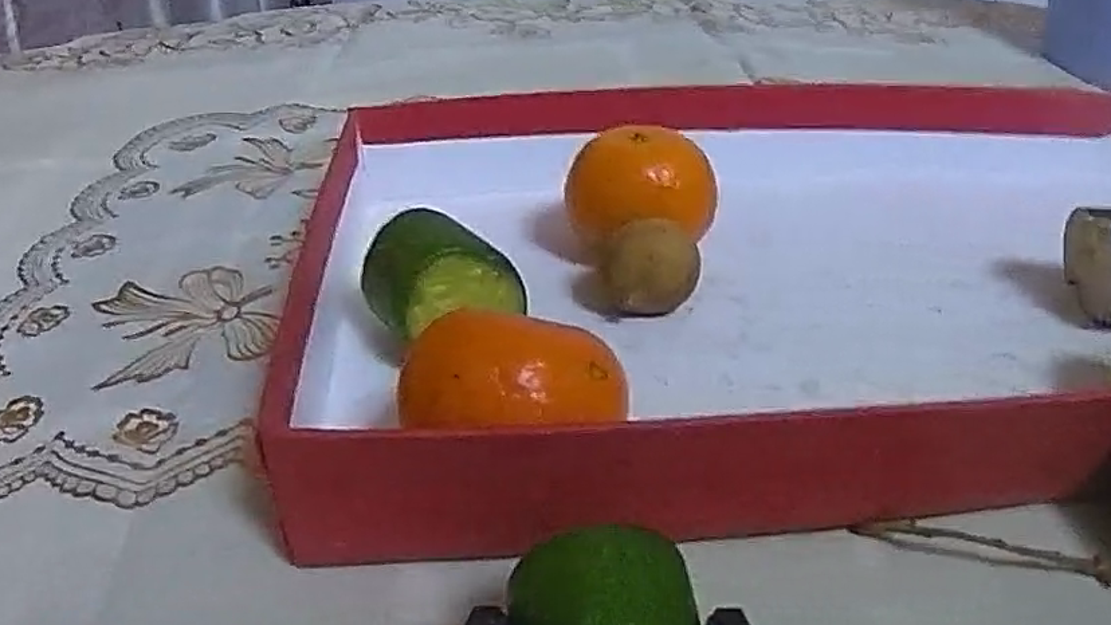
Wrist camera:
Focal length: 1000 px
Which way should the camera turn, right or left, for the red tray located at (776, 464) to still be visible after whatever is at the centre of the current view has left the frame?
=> right
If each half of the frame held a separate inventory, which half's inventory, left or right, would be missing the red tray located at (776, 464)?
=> left
